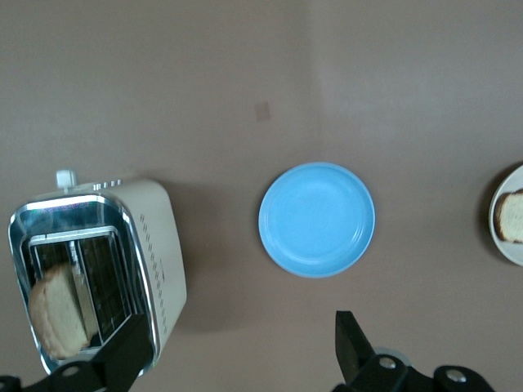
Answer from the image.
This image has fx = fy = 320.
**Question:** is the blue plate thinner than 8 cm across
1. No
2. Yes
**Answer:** 1.

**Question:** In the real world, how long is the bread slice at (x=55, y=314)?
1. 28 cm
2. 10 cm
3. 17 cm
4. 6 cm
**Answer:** 2.

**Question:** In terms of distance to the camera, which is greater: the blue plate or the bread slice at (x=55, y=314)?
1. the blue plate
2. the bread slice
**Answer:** 1.

